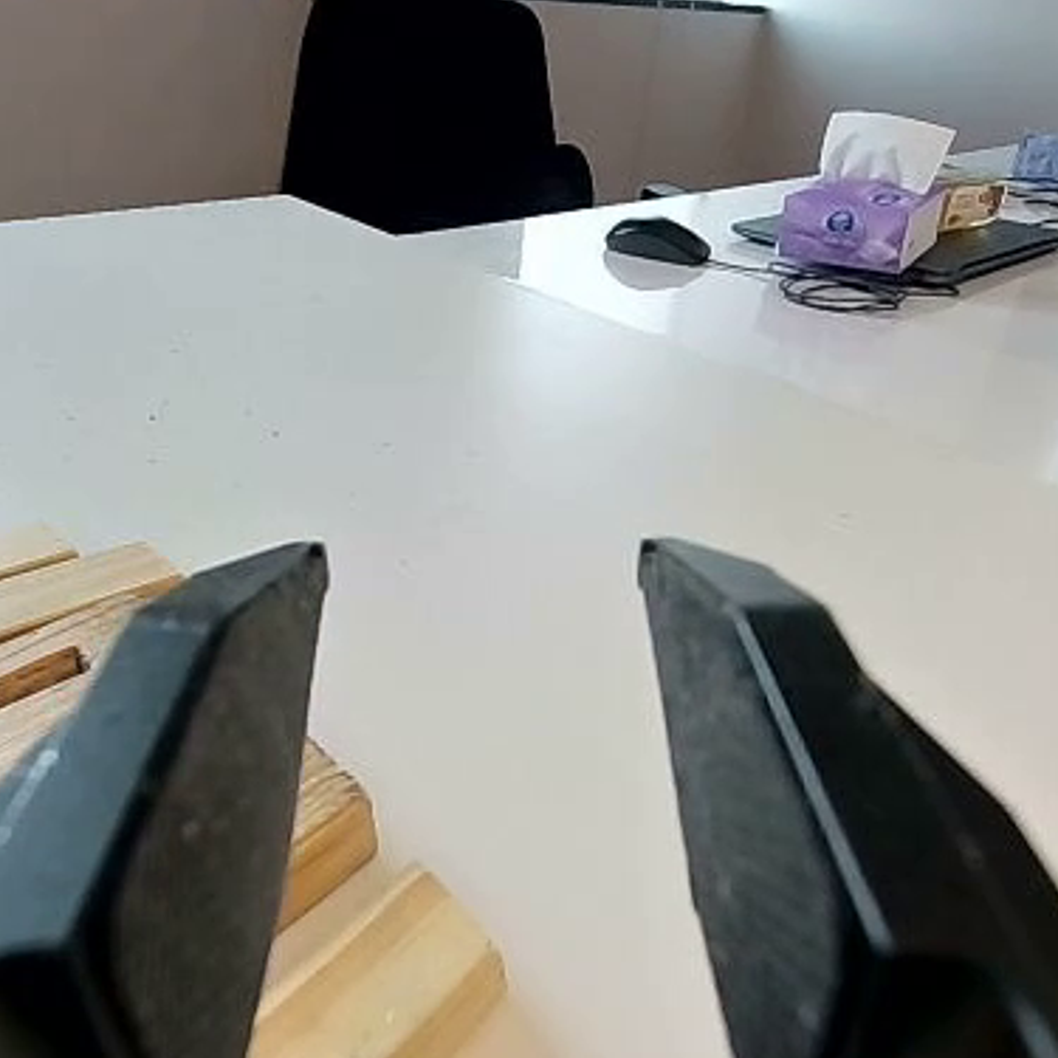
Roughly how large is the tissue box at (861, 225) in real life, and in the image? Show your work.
Actual size ≈ 13.5 cm
Endpoints: (783, 219), (938, 231)
Size in pixels = sqrt((938 - 783)^2 + (231 - 219)^2) = 155 px
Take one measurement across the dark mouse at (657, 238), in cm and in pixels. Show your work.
Actual size ≈ 9.1 cm
Endpoints: (614, 231), (708, 247)
Size in pixels = sqrt((708 - 614)^2 + (247 - 231)^2) = 95 px
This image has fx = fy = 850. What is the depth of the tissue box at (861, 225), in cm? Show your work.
Distance from the camera = focal length * actual size / size in pixels = 850 * 13.5 / 155 = 74.0 cm
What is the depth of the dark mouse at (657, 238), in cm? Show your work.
Distance from the camera = focal length * actual size / size in pixels = 850 * 9.1 / 95 = 81.4 cm
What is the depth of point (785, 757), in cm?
6.3
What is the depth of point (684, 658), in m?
0.09
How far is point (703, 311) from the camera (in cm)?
69.1
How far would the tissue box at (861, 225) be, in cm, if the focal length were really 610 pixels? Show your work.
Distance from the camera = focal length * actual size / size in pixels = 610 * 13.5 / 155 = 53.1 cm
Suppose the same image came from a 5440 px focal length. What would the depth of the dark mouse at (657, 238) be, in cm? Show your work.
Distance from the camera = focal length * actual size / size in pixels = 5440 * 9.1 / 95 = 521.1 cm
